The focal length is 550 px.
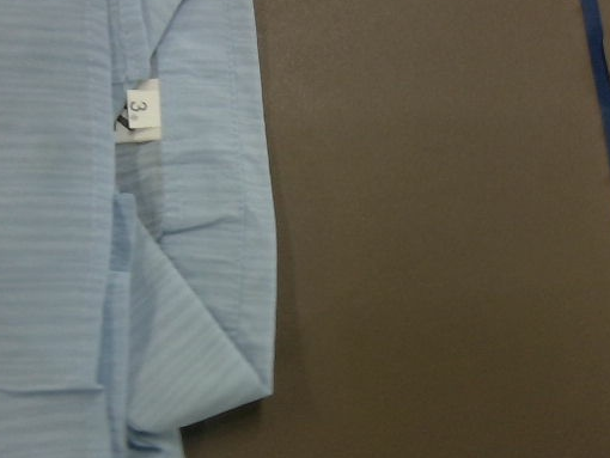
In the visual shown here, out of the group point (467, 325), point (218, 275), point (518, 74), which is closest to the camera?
point (218, 275)

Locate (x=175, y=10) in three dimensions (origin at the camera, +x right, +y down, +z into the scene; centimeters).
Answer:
(-5.2, -8.8, 22.4)

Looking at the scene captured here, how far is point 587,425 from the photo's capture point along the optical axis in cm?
23.5

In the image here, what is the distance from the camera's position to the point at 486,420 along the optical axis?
0.740 feet

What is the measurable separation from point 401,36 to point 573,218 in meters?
0.111

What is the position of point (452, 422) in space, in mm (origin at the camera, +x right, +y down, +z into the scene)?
(59, 78, 222)

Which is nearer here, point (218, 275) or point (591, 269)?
point (218, 275)

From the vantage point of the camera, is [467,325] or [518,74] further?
[518,74]

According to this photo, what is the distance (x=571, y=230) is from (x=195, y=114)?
17.1 centimetres

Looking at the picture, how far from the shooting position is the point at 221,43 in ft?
0.743

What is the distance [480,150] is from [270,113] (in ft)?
0.307

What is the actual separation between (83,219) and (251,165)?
0.218 feet

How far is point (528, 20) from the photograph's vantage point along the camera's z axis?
0.858ft

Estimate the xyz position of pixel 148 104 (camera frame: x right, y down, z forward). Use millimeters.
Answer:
(-61, -49, 216)

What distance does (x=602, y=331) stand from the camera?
0.799ft

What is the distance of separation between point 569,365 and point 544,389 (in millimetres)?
16

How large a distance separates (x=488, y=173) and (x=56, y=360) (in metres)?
0.188

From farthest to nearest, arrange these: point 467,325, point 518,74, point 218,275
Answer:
1. point 518,74
2. point 467,325
3. point 218,275

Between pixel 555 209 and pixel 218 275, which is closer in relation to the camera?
pixel 218 275

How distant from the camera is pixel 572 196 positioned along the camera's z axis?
25.1 centimetres

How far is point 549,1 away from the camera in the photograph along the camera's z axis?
0.266 m

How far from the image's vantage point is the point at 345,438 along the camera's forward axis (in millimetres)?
213

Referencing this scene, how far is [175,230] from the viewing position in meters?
0.210
